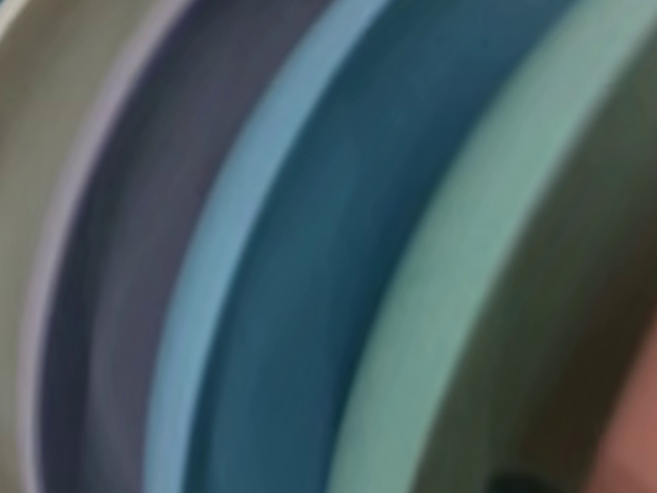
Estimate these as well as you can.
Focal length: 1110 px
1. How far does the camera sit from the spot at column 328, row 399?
Looks like 7.1 in.
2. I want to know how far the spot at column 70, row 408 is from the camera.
Somewhere near 7.6 in.
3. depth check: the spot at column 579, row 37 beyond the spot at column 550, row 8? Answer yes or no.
No
